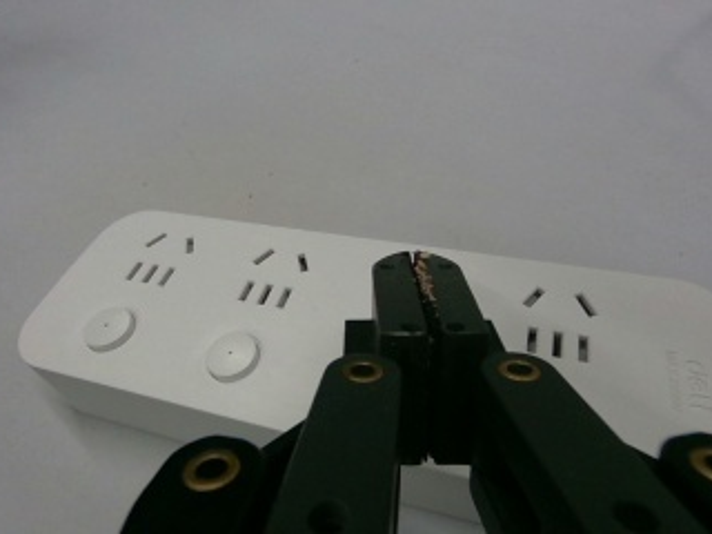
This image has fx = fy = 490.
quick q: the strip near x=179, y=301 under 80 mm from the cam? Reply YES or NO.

NO

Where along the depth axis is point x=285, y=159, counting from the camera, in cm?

24.2 cm

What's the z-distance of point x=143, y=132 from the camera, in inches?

10.9 in

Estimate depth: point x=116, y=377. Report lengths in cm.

13.5 cm

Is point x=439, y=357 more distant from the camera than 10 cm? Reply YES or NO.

NO

